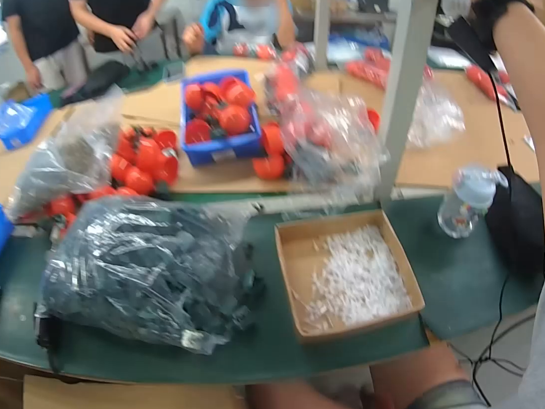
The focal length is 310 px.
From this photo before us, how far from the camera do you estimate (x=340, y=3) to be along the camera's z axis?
179.6 centimetres

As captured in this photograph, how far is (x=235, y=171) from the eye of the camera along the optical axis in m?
0.67

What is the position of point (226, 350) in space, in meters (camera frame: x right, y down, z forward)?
(-0.070, 0.205, 0.395)

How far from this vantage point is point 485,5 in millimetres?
191

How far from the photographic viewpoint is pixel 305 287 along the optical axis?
0.46 meters

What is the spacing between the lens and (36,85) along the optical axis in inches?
50.44

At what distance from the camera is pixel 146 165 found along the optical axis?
1.944ft

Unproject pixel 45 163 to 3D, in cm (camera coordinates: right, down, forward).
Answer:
(-51.7, -8.7, 54.5)

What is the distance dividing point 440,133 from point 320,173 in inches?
12.76

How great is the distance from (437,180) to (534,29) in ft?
1.97

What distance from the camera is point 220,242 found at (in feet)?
1.57

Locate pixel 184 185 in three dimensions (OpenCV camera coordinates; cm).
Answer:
(-19.1, -4.0, 64.1)

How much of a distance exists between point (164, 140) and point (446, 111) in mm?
702

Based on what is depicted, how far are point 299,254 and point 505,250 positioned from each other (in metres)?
0.41

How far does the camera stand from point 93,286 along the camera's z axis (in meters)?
0.36

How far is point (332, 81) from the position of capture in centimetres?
93.7

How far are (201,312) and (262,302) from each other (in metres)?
0.10

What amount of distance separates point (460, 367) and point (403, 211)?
35.2 centimetres
